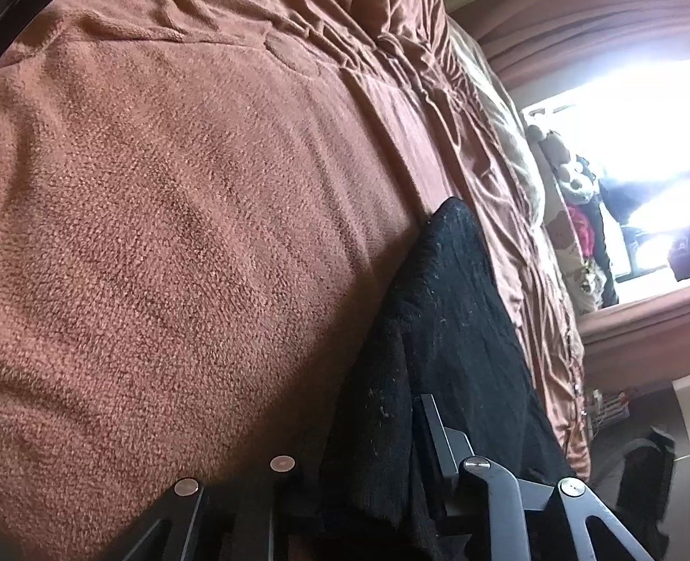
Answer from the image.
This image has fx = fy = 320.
- Where in the image can you see a fuzzy brown blanket?
- (165,218)
